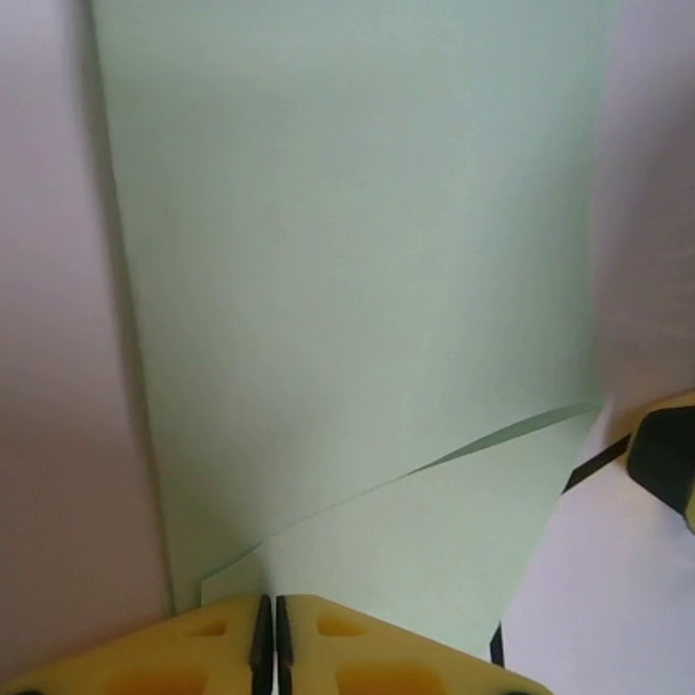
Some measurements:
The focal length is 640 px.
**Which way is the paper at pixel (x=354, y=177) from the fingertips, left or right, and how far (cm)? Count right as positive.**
1.1

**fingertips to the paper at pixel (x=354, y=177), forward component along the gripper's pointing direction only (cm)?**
2.6

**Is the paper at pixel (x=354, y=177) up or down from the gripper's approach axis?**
up

